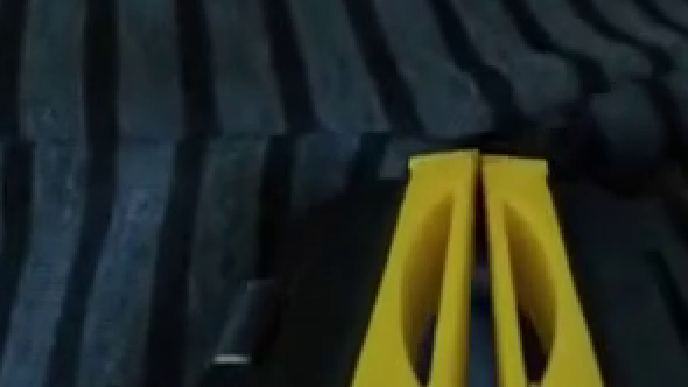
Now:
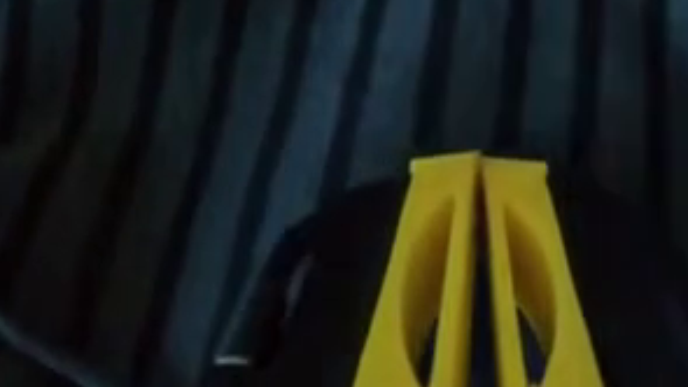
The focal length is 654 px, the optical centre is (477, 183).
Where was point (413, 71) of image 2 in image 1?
out of view
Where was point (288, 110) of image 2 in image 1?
out of view
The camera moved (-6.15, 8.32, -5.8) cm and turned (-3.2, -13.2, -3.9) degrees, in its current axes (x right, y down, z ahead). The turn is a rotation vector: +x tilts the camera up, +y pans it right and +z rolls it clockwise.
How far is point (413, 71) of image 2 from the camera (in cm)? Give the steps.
In image 1: out of view, so can't triangulate
Estimated depth ≈ 23.9 cm
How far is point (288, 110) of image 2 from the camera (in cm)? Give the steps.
In image 1: out of view, so can't triangulate
Estimated depth ≈ 23.5 cm
